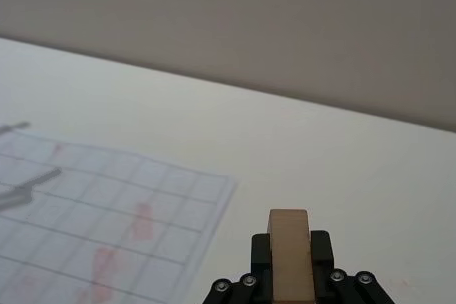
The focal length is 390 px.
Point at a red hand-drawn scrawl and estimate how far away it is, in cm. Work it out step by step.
Pixel: (104, 263)
Endpoints: (102, 302), (107, 248)
Apparent size = sqrt((107 - 102)**2 + (302 - 248)**2) = 54 px
Real size ~ 3.8 cm
Depth = focal length * real size / apparent size = 390 * 3.8 / 54 = 27.4 cm
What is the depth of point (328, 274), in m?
0.150
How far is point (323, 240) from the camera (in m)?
0.161
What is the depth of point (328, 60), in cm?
40.7
